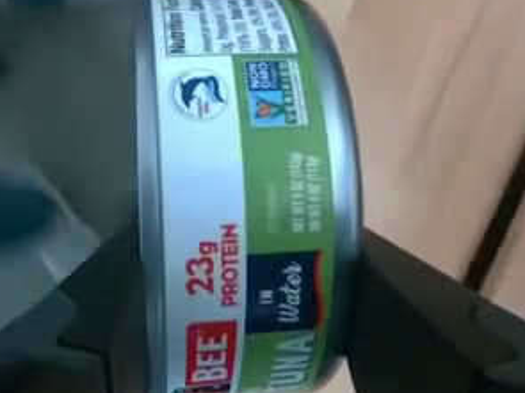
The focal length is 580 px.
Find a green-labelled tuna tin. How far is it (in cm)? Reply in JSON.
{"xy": [244, 178], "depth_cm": 8.6}
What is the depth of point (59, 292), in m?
0.074
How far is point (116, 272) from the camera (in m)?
0.080
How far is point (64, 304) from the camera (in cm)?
7.0
